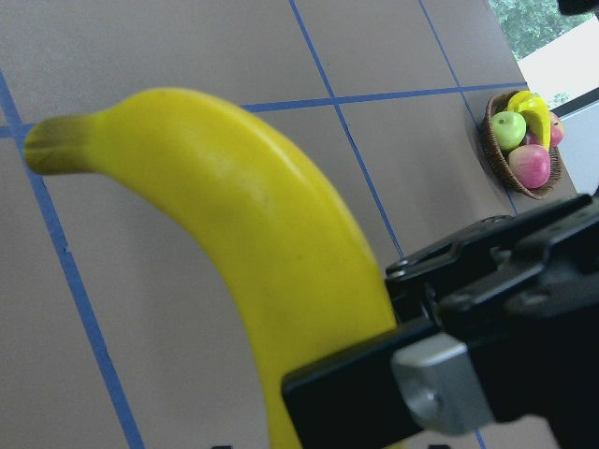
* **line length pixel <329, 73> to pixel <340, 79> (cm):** 1.9
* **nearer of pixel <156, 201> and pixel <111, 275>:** pixel <156, 201>
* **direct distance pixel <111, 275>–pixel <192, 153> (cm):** 28.5
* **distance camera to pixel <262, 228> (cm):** 10.3
